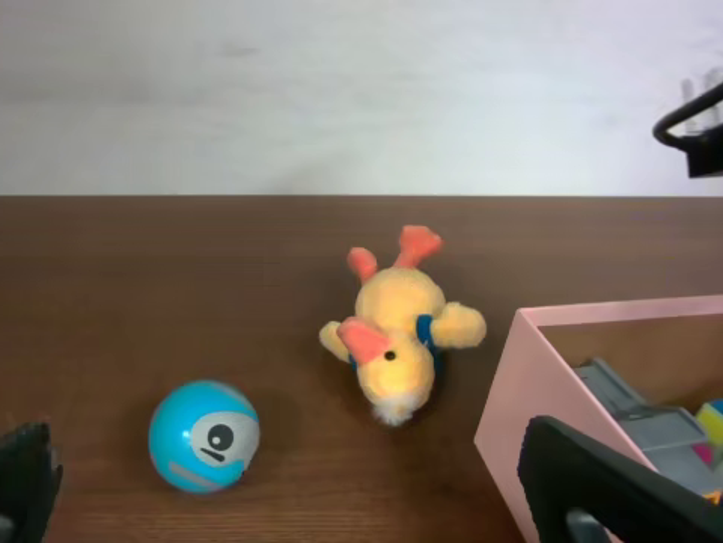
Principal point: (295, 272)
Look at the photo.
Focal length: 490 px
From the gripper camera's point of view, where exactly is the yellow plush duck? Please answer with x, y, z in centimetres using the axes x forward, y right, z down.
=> 32.7, 7.5, 3.5
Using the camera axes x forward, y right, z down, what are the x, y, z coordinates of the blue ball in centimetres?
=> 24.0, -4.4, 7.7
